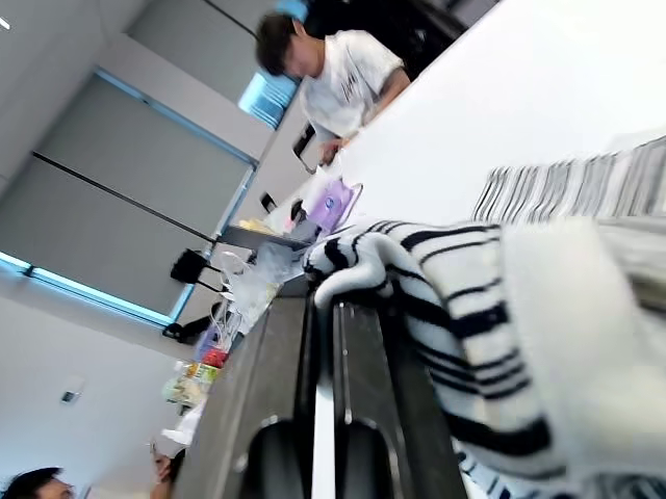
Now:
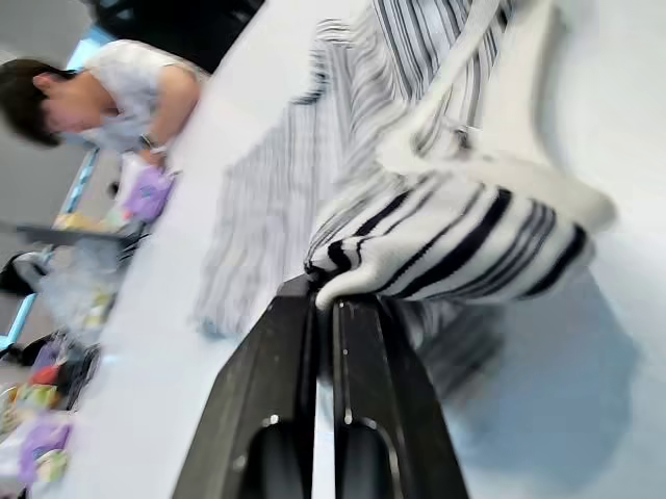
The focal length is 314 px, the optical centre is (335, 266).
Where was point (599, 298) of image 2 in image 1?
out of view
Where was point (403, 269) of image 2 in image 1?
moved
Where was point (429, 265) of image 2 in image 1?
moved
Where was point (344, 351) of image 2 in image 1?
on the gripper
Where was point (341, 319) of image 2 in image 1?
on the gripper
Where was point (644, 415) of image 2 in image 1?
out of view
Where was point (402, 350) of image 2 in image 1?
on the gripper
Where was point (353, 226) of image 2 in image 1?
moved
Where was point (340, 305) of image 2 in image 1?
on the gripper
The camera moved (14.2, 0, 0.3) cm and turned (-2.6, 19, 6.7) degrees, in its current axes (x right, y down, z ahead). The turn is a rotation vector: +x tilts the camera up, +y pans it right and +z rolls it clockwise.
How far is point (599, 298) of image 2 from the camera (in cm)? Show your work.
Match in image 1: out of view, so can't triangulate
Estimated depth ≈ 11.6 cm
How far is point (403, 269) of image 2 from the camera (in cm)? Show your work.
Match in image 1: it moved, so can't triangulate
Estimated depth ≈ 7.0 cm
